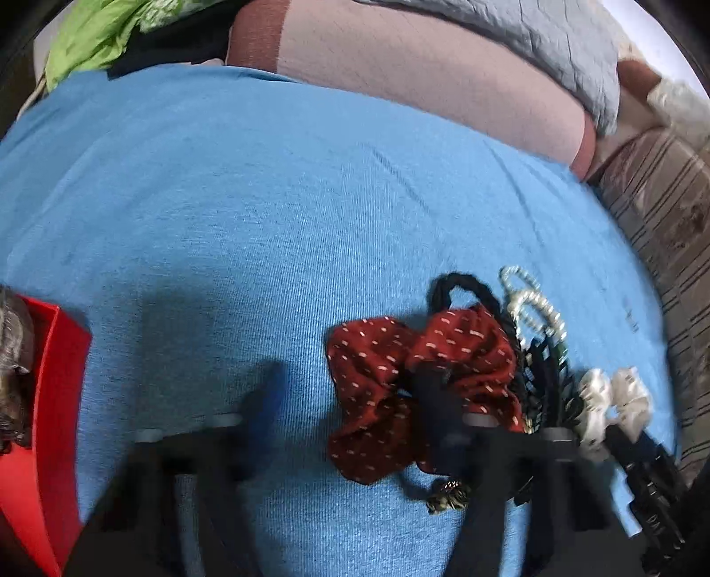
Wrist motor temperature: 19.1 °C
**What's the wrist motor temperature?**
19.1 °C

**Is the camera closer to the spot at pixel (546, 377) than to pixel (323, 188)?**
yes

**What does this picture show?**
A gripper is over a blue cloth with a red scrunchie and other small accessories on it, with a red box at the left and cushions or folded fabrics behind.

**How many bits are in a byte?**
Eight bits

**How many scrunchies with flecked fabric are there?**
There is one.

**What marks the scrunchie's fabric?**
It has small, light-colored flecks scattered over it.

